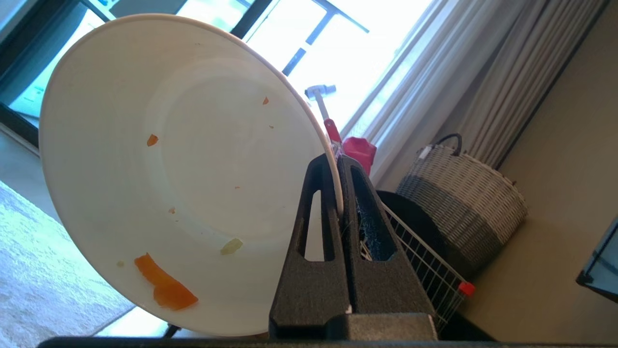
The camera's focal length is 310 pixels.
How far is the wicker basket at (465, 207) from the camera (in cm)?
94.0
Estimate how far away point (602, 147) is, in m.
0.908
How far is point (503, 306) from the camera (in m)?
0.877
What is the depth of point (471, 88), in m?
1.322
